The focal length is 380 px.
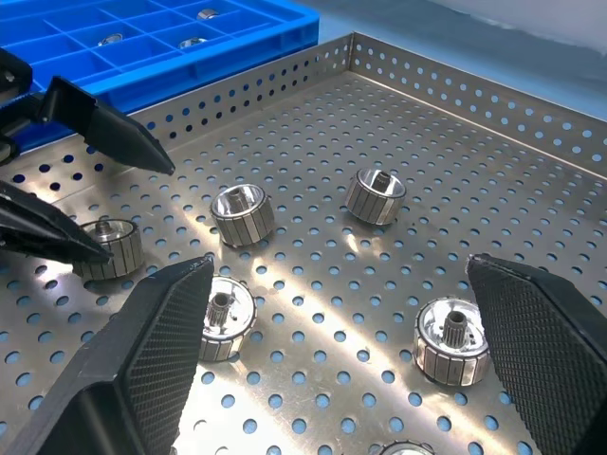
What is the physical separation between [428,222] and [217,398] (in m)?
0.19

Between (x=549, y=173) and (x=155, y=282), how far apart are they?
0.36 metres

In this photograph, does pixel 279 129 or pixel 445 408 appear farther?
pixel 279 129

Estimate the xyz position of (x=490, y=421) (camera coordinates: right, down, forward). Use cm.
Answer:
(9.6, 9.7, 18.2)

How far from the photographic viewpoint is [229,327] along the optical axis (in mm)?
187

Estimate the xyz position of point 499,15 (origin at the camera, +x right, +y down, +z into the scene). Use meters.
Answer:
(0.313, -0.323, 0.572)

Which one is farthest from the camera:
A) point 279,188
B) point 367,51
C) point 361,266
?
point 367,51

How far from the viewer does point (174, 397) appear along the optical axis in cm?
7.4

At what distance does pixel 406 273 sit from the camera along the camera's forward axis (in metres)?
0.25

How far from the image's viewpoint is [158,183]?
298mm

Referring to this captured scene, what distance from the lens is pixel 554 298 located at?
0.232 ft

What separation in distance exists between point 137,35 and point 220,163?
0.19 metres

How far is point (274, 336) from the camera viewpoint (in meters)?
0.21

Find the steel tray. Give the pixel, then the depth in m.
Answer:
(446, 103), 0.391 m

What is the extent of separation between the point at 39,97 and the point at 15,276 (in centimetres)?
11.1

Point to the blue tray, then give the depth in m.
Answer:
[180, 42], 0.415 m

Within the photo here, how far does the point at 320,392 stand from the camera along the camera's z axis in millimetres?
188

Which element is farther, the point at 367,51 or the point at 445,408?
the point at 367,51

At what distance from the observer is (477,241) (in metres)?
0.27
